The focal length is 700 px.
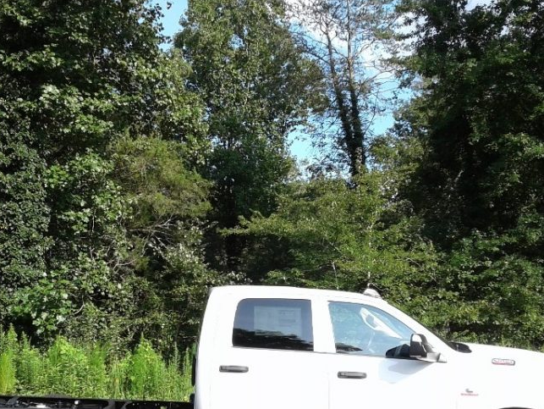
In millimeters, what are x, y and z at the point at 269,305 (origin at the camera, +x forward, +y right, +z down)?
(6263, -23, 908)

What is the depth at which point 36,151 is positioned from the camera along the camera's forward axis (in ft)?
52.0

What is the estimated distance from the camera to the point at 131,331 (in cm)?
1836

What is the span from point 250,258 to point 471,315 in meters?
12.3

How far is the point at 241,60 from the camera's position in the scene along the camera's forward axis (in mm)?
33777

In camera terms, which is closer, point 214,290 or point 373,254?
point 214,290

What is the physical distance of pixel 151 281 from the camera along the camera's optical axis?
2019 centimetres

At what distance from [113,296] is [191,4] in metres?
20.1

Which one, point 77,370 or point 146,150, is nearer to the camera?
point 77,370

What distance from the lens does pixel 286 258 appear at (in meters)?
22.9

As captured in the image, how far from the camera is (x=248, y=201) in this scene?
101ft

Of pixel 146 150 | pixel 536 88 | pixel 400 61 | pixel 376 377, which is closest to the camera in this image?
pixel 376 377

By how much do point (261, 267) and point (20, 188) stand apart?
10.9 meters

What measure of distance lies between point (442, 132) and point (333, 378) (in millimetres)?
15593

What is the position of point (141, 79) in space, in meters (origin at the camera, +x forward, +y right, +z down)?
(17.11, -3.20, -3.07)

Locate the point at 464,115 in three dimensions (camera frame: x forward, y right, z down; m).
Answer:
(19.62, 5.26, -2.43)

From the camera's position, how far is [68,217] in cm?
1626

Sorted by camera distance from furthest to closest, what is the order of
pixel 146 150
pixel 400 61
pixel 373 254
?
pixel 400 61, pixel 146 150, pixel 373 254

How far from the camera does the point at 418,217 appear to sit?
17.6 m

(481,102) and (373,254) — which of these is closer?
(373,254)

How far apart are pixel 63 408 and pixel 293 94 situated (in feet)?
85.0

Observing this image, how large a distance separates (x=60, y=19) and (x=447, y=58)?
9918 millimetres

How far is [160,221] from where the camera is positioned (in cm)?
2250
